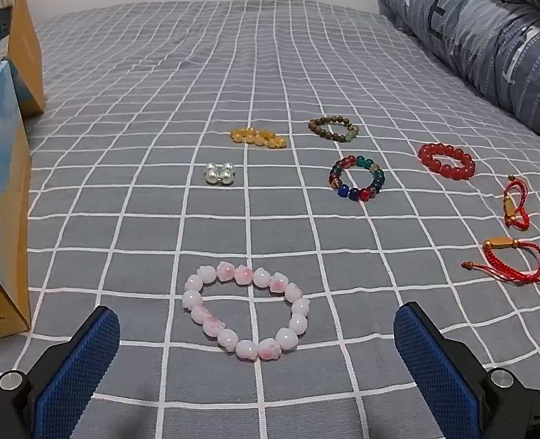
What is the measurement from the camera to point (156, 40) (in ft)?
2.560

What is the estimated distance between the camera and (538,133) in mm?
516

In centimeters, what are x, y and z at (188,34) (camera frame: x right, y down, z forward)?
(-21.8, -50.5, 81.4)

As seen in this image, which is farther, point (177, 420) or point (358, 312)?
point (358, 312)

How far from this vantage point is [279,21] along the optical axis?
0.896 m

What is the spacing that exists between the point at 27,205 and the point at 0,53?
0.958 meters

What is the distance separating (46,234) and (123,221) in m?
0.069

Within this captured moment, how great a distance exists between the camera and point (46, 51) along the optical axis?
0.747 metres

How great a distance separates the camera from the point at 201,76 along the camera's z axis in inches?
21.84

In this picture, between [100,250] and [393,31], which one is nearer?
[100,250]

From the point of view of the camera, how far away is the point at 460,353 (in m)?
0.078

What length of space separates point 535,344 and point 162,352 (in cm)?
25.1

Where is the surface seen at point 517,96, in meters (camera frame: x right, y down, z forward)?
(0.509, -0.247, 0.527)

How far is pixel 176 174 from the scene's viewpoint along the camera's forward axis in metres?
0.299

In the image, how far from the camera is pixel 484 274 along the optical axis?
0.234 metres

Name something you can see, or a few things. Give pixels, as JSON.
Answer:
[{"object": "pink bead bracelet", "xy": [246, 310]}]

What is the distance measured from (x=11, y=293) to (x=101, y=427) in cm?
9.6

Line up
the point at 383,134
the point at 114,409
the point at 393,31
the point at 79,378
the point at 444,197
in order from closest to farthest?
the point at 79,378, the point at 114,409, the point at 444,197, the point at 383,134, the point at 393,31
